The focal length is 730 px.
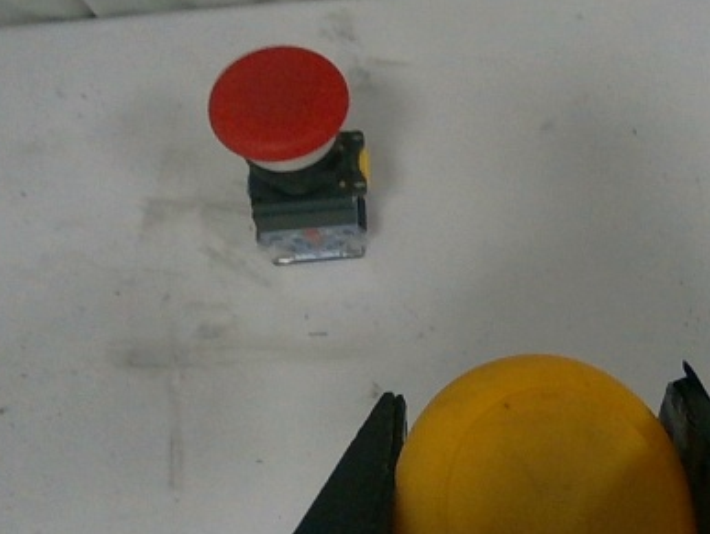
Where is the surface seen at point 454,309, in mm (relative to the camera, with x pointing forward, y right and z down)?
(248, 34, 14)

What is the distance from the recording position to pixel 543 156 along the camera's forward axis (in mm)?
270

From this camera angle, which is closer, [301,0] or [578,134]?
[578,134]

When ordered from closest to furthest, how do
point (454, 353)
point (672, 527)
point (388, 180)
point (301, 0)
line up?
point (672, 527)
point (454, 353)
point (388, 180)
point (301, 0)

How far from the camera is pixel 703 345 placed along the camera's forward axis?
232mm

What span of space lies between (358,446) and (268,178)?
14.1cm

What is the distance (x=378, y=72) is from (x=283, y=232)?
91 mm

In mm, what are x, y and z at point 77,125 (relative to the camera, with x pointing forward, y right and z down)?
(298, -107, -55)

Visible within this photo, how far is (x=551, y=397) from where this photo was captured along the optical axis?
0.275 ft

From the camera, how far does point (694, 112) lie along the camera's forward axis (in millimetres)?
271

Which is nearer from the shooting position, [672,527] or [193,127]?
[672,527]

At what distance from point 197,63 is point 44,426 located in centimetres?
14.9

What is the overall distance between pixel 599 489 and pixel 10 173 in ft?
0.885

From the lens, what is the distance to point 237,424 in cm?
23.9

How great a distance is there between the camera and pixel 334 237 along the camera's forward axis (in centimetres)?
24.5

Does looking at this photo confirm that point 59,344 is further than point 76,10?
No

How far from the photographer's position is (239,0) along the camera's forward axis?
1.012ft

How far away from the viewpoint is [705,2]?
0.294 meters

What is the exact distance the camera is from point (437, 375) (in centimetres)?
23.9

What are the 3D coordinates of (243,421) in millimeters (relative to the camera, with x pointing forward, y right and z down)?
(240, -35, 49)

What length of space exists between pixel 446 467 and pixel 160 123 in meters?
0.242

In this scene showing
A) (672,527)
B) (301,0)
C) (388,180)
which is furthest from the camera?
(301,0)

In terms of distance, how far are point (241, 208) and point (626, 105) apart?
0.154m
